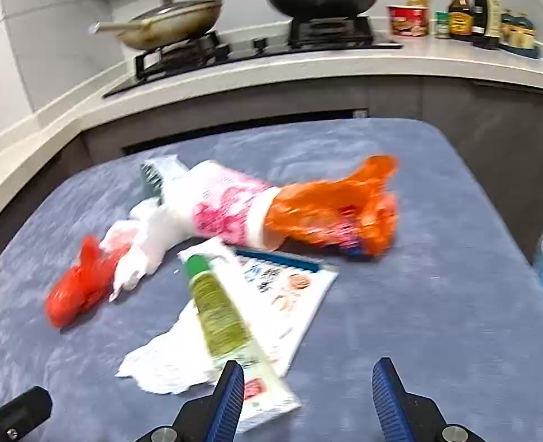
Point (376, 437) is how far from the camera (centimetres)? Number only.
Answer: 15.4
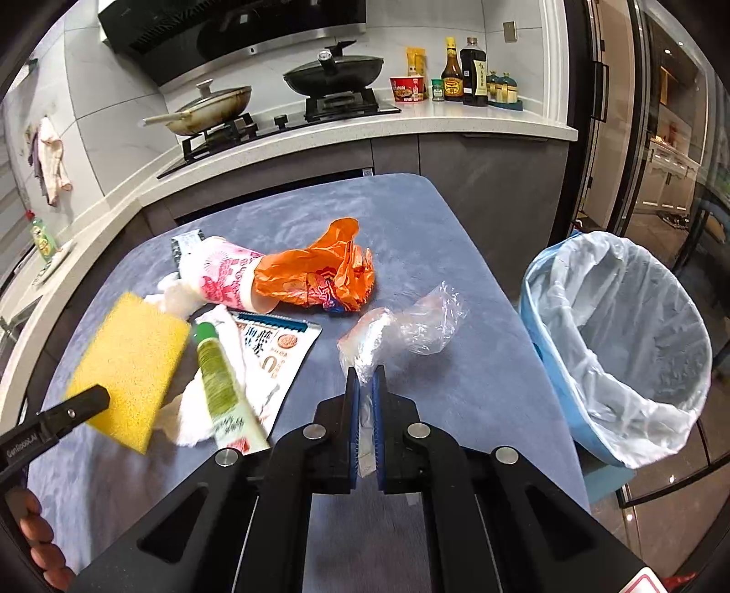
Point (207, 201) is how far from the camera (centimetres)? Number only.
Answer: 65.8
